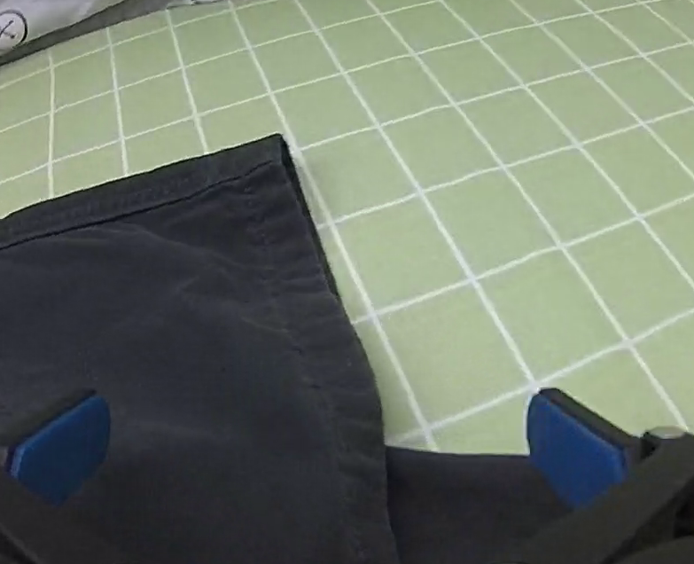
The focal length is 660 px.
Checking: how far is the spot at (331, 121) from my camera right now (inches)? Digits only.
11.6

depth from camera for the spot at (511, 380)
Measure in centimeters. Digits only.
20.8

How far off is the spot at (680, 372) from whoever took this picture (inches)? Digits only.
8.0

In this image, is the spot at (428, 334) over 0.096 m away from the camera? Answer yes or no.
Yes.

